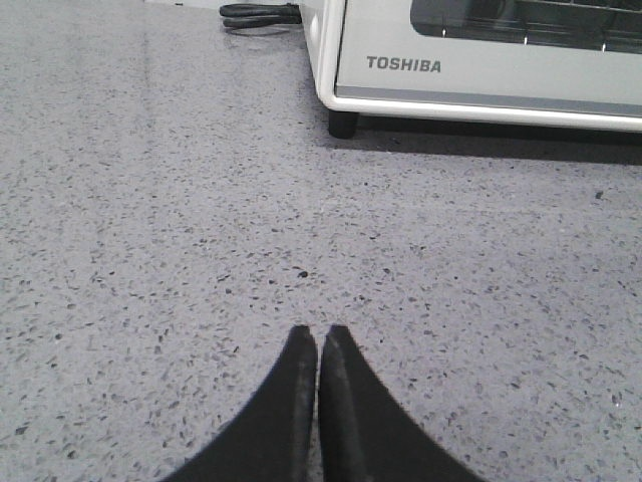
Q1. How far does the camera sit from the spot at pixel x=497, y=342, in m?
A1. I'd estimate 0.180 meters.

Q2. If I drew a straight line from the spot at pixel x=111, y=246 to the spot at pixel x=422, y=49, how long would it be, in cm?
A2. That's roughly 17.9 centimeters.

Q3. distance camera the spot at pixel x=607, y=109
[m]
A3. Close to 0.274 meters.

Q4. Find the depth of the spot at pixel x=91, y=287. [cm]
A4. The spot at pixel x=91, y=287 sits about 18.7 centimeters away.

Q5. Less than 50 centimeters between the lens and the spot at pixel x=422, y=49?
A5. Yes.

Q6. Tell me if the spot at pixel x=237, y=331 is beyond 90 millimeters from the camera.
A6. Yes.

